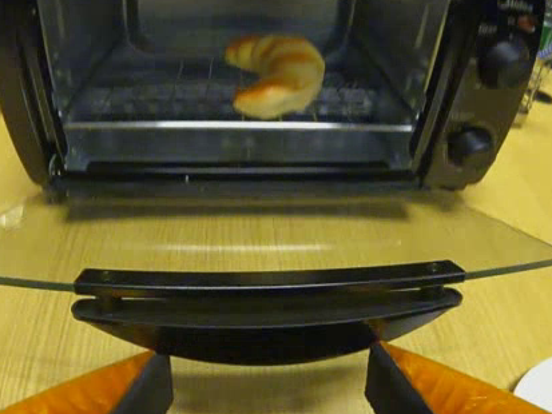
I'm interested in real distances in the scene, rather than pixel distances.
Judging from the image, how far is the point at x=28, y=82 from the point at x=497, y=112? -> Close to 283 mm.
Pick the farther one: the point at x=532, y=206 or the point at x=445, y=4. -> Farther: the point at x=532, y=206
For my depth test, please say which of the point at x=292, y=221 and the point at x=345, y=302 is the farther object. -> The farther one is the point at x=292, y=221.
